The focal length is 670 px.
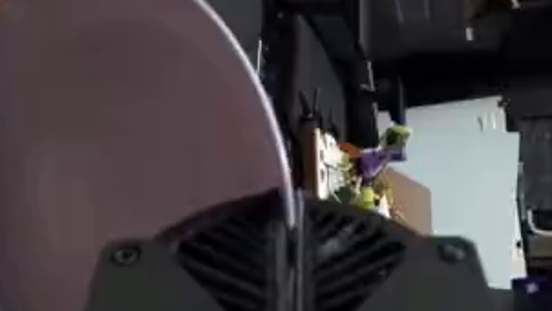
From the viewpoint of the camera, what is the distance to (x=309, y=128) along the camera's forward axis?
148.2 centimetres

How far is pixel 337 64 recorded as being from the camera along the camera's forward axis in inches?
112.59

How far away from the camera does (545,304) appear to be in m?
2.905

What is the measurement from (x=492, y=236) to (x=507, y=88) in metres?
0.931

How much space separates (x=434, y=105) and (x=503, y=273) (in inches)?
42.40

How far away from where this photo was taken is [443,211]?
3980 mm

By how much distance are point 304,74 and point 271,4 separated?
28.1 cm

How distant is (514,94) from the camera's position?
4.094 meters

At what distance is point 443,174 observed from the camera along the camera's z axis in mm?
4010

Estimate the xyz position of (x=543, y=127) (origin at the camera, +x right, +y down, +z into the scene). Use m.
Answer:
(1.605, -0.170, 3.992)

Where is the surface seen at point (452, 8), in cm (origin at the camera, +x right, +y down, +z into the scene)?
(81.6, -68.2, 308.5)

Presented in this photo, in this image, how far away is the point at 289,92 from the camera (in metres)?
2.225

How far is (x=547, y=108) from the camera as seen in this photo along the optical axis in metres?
4.016

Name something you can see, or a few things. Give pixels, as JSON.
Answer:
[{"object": "lilac plate", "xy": [103, 136]}]
